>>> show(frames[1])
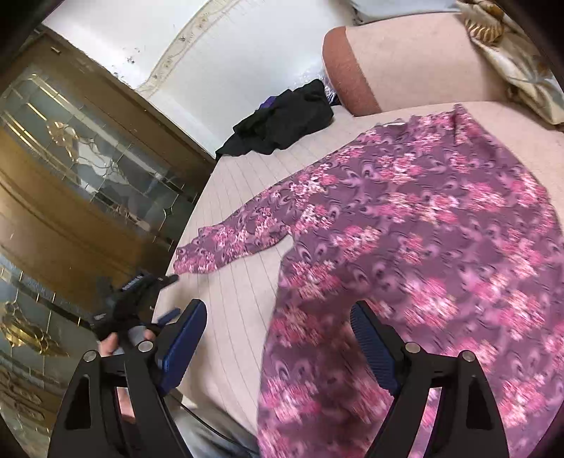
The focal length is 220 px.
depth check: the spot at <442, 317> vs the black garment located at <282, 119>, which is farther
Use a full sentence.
Between the spot at <442, 317> and the black garment located at <282, 119>, the greater distance from the camera belongs to the black garment located at <282, 119>.

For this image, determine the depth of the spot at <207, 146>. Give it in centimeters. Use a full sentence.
From the lens, the spot at <207, 146> is about 108.4 cm away.

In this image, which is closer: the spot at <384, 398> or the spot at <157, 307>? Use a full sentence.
In the comparison between the spot at <384, 398> and the spot at <157, 307>, the closer to the camera is the spot at <384, 398>.

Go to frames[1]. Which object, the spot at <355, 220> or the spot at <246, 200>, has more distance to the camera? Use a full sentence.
Between the spot at <355, 220> and the spot at <246, 200>, the greater distance from the camera belongs to the spot at <246, 200>.

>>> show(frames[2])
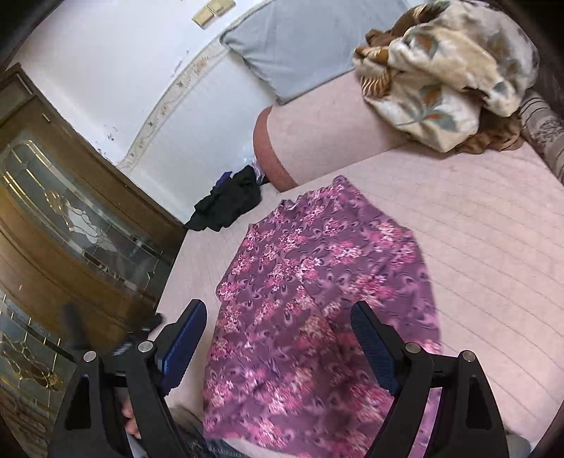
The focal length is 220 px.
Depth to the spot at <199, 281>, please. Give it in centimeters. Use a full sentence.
From where the picture was taken, the spot at <199, 281> is about 67.5 cm away.

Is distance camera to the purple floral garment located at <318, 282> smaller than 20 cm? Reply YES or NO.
NO

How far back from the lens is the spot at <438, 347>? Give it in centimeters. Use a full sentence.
Seen from the camera, the spot at <438, 347> lies at a depth of 20.0 cm.

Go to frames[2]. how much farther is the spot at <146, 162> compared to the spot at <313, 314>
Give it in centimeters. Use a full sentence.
Compared with the spot at <313, 314>, the spot at <146, 162> is farther from the lens by 72.2 cm.

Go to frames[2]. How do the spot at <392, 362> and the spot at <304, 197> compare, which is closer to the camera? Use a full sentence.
Between the spot at <304, 197> and the spot at <392, 362>, the nearer to the camera turns out to be the spot at <392, 362>.

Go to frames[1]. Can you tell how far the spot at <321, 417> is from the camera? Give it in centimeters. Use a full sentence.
From the lens, the spot at <321, 417> is about 17.7 cm away.

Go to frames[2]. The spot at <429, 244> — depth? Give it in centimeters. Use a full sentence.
Relative to the camera, the spot at <429, 244> sits at a depth of 29.6 cm.

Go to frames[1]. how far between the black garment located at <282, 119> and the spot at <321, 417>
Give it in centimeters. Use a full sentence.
Measured in 3D, the distance from the black garment located at <282, 119> to the spot at <321, 417> is 59.8 cm.

